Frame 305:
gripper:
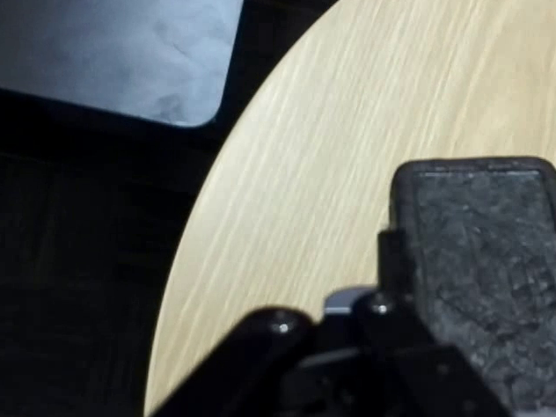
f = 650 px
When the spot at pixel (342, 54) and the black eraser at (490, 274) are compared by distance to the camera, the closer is the black eraser at (490, 274).
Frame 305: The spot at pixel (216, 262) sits thirty-nine centimetres from the camera.
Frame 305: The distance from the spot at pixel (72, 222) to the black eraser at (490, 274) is one hundred three centimetres.
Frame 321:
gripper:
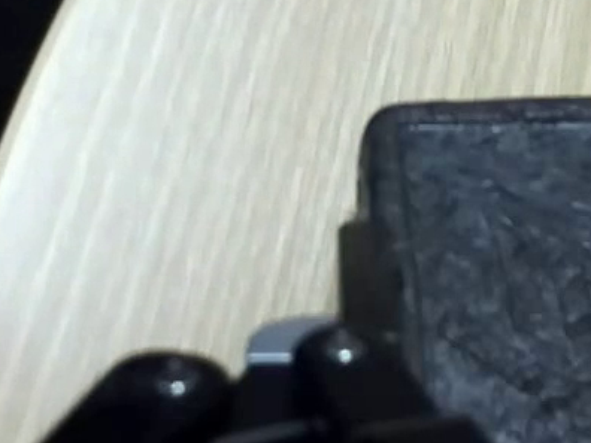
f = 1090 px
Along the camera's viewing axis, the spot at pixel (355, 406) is eleven centimetres out.
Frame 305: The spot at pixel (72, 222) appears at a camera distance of one hundred eleven centimetres.
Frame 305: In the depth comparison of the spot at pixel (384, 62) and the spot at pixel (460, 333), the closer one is the spot at pixel (460, 333).
